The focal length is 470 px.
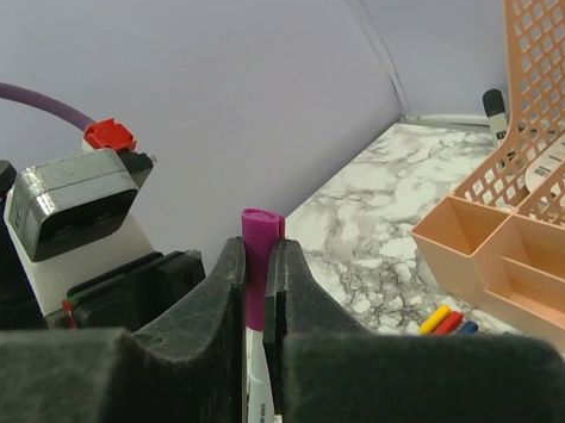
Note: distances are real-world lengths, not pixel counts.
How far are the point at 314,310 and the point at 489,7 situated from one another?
664 mm

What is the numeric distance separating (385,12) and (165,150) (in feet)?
1.443

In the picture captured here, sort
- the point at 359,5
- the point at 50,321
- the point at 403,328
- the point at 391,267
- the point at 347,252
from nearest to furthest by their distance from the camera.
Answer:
the point at 50,321 → the point at 403,328 → the point at 391,267 → the point at 347,252 → the point at 359,5

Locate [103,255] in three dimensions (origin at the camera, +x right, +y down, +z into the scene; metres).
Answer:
(-0.083, 0.020, 0.219)

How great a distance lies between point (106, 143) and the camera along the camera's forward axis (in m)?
0.213

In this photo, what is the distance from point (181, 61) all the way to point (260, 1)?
16.7cm

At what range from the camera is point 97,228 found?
0.672ft

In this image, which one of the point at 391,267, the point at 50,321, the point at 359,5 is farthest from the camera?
the point at 359,5

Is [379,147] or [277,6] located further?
[379,147]

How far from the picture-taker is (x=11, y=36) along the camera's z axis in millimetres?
618

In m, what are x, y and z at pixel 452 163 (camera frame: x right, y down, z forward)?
(0.257, -0.072, 0.704)

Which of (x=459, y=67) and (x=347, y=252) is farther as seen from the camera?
(x=459, y=67)

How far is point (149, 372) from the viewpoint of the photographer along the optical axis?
0.127 feet

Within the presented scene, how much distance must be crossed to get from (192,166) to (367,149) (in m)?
0.329

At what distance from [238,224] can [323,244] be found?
18.8 centimetres

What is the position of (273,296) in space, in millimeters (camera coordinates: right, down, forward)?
(-2, 17, 97)

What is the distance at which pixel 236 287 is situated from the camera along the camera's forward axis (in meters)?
0.102

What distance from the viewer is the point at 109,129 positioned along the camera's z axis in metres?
0.220

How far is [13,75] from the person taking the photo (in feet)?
2.068

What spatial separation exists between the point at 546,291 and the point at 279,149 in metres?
0.518

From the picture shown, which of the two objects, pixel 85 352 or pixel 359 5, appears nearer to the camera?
pixel 85 352

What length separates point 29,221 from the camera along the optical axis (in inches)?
7.03

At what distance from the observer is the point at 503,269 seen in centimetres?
44.6
